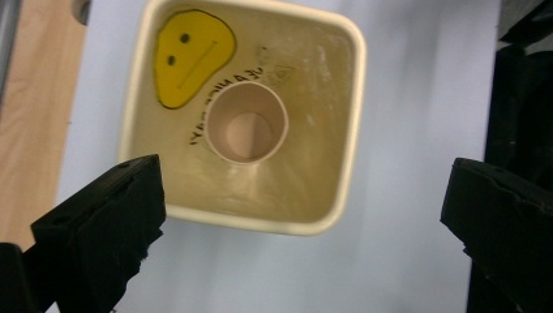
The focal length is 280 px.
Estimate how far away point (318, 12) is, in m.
0.193
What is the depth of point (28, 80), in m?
0.350
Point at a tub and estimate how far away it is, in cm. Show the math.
Location: (261, 222)
Edges: (127, 95), (358, 129)
Apparent size = sqrt((358 - 127)**2 + (129 - 95)**2) = 233 px
Actual size ~ 15.7 cm
Depth = focal length * actual size / apparent size = 280 * 15.7 / 233 = 18.9 cm
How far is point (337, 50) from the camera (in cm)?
20.7
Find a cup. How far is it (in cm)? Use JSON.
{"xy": [247, 121], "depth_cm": 31.8}
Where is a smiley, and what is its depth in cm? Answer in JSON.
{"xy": [192, 55], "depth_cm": 23.6}
